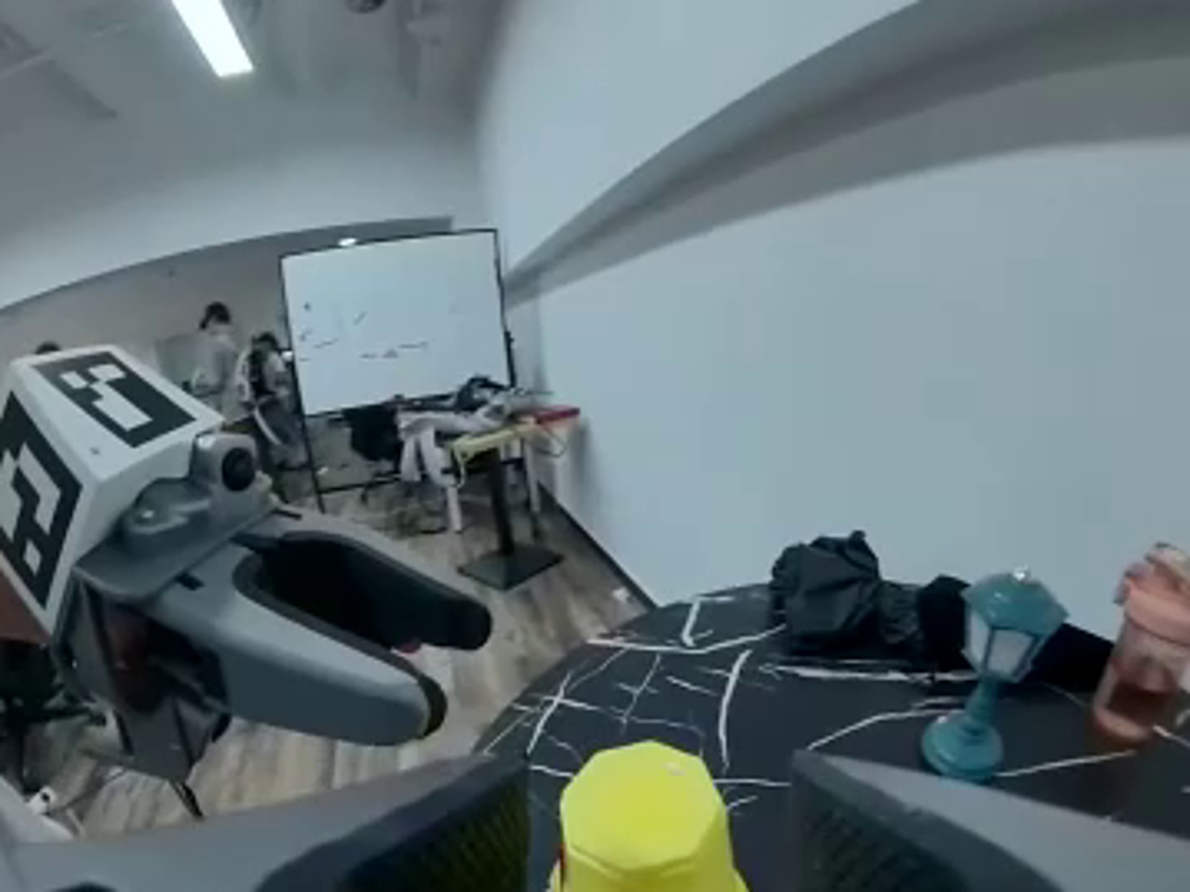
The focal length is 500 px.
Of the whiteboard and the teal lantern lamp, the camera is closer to the teal lantern lamp.
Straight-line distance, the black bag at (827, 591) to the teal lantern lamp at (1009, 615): 259 mm.
